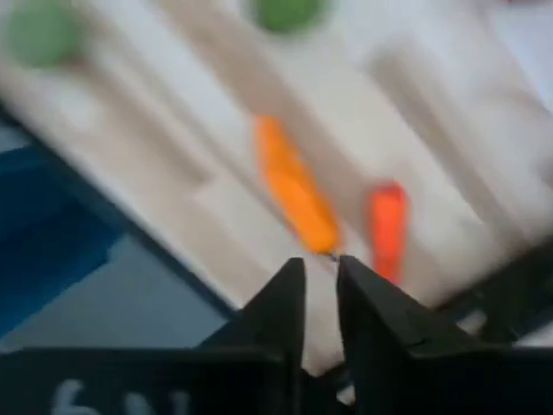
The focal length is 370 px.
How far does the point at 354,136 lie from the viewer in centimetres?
30.5

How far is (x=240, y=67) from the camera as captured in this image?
291 millimetres

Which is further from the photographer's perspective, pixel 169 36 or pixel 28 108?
pixel 28 108

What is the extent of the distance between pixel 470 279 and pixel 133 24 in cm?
36.5

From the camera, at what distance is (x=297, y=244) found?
0.348 m

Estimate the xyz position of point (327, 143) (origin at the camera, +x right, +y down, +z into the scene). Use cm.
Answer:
(4.3, -5.3, 30.9)

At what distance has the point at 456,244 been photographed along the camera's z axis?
33.6 centimetres

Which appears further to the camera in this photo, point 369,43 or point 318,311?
point 318,311

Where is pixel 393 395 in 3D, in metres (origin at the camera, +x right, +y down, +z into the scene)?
(0.020, 0.033, 0.064)

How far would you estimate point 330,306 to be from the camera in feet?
1.224

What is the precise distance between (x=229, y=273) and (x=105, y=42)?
22.5cm

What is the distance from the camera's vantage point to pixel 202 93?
30.2cm

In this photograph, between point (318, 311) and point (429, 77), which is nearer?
point (429, 77)

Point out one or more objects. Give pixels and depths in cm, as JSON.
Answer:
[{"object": "red-orange pepper", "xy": [387, 232], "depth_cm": 31.4}, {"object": "orange carrot", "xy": [293, 190], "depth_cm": 29.2}]

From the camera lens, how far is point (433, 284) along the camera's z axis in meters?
0.354

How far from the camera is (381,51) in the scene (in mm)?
278

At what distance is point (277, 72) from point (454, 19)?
5.29 inches

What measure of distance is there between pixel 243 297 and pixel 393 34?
0.888ft
